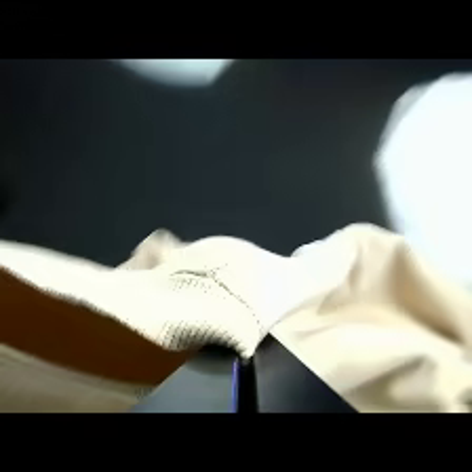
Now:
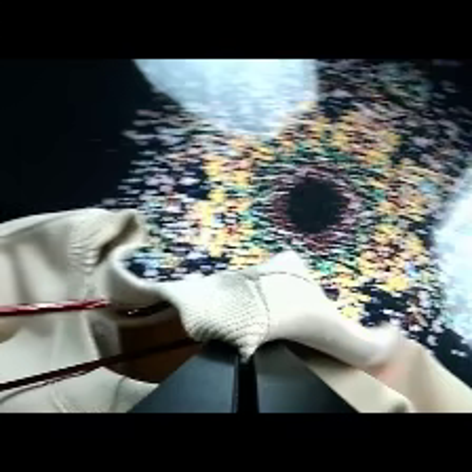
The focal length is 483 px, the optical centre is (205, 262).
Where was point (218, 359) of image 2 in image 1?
on the gripper
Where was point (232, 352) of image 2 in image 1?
on the gripper
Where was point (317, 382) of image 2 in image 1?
on the gripper
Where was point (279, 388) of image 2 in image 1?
on the gripper
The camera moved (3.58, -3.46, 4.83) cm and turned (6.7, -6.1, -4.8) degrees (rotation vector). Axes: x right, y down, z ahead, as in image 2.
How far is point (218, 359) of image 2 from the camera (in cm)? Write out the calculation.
Same point in image 1: it moves with the camera, so can't triangulate
Estimated depth ≈ 13.0 cm
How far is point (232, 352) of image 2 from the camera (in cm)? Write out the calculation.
Same point in image 1: it moves with the camera, so can't triangulate
Estimated depth ≈ 13.5 cm
